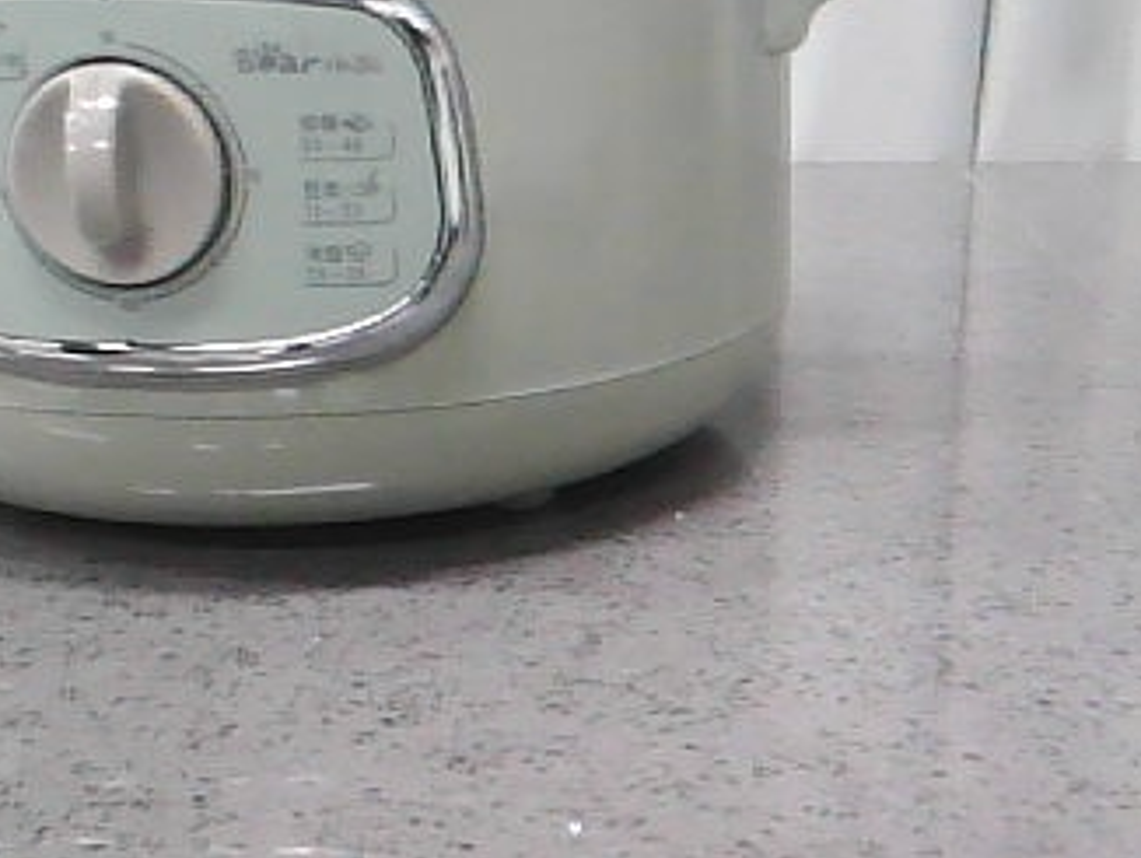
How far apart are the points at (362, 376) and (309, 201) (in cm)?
3.6
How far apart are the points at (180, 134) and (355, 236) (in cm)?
3.5
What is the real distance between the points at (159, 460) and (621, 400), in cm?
9.6
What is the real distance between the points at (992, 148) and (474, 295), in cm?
56.7
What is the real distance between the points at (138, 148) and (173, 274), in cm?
2.2
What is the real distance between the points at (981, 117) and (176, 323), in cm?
60.5
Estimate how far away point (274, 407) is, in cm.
33.0
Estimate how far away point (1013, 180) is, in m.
0.83
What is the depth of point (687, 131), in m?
0.36
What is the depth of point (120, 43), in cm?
30.4
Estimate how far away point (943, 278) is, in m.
0.85
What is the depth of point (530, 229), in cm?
33.5
